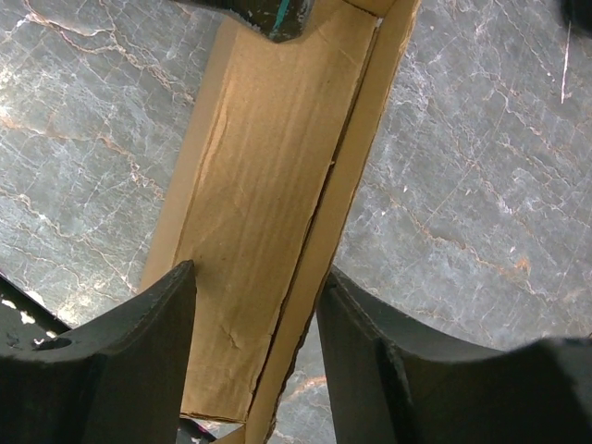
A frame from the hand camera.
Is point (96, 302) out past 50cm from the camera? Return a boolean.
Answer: false
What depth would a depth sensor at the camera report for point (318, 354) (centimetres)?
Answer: 29.1
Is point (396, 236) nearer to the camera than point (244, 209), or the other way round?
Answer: point (244, 209)
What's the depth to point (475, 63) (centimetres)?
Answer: 29.8
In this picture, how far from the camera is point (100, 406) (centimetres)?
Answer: 5.8
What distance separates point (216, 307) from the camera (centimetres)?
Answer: 15.5
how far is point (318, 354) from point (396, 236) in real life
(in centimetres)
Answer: 10.3
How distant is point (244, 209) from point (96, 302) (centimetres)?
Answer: 13.1
